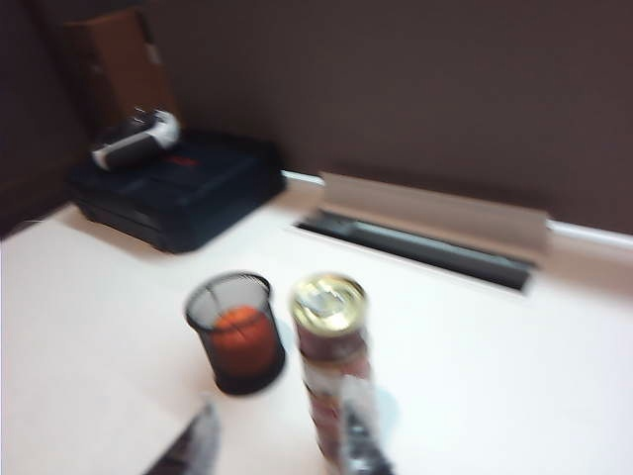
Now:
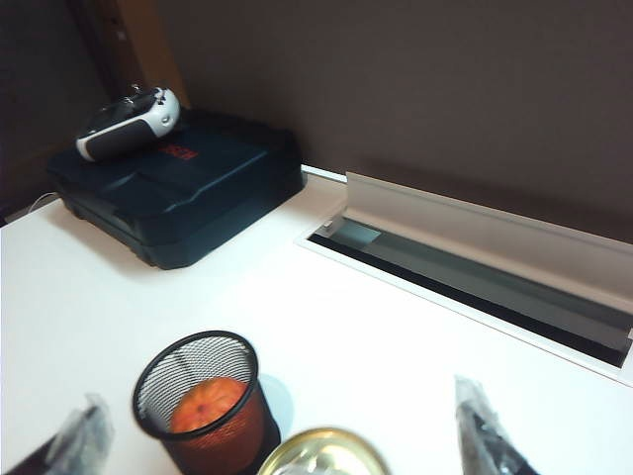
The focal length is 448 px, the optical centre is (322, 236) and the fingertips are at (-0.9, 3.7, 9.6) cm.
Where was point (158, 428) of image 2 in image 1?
[204, 327]
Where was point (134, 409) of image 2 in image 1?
[187, 317]
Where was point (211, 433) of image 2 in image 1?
[239, 333]
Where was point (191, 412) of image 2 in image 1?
[225, 320]
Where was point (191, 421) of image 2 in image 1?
[226, 324]
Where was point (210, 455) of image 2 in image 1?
[238, 352]
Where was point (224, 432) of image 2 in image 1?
[248, 334]
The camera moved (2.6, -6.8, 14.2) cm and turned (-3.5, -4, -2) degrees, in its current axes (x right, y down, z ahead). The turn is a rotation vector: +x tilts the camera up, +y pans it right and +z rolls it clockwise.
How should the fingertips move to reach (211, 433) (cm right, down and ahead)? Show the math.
Match in image 1: (239, 333)
Lens distortion: small
Corrected for the turn = (239, 333) rotated by (3.5, 4, 2) degrees = (269, 301)
Disparity in y = 301 − 433 = -132 px
Pixels from centre = 301 − 236 = 65 px
Depth = (focal length × move down − pixels from centre × move ahead) ÷ disparity = (448 × (-6.8) − 65 × 14.2) ÷ (-132) = (-3046.4 − 923) ÷ (-132) = -3969.4 ÷ (-132) = 30.1 cm
Right of the camera = (x − centre x) × depth ÷ focal length = (211 − 322) × 30.1 ÷ 448 = -7.5 cm
Down from the camera = (y − centre y) × depth ÷ focal length = (433 − 236) × 30.1 ÷ 448 = 13.2 cm
From the fingertips = (right, down, depth) − fingertips = (-7.5, 13.2, 30.1) − (-0.9, 3.7, 9.6) = (-6.6, 9.5, 20.5) cm
Would the fingertips close on that exact spot? no
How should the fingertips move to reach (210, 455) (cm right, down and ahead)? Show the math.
Match in image 1: (238, 352)
Lens distortion: small
Corrected for the turn = (238, 352) rotated by (3.5, 4, 2) degrees = (268, 320)
Disparity in y = 320 − 455 = -135 px
Pixels from centre = 320 − 236 = 84 px
Depth = (focal length × move down − pixels from centre × move ahead) ÷ disparity = (448 × (-6.8) − 84 × 14.2) ÷ (-135) = (-3046.4 − 1192.8) ÷ (-135) = -4239.2 ÷ (-135) = 31.4 cm
Right of the camera ≈ -7.8 cm
Down from the camera ≈ 15.2 cm
From the fingertips = (right, down, depth) − fingertips = (-7.8, 15.2, 31.4) − (-0.9, 3.7, 9.6) = (-6.9, 11.5, 21.8) cm
Would the fingertips close on that exact spot? no
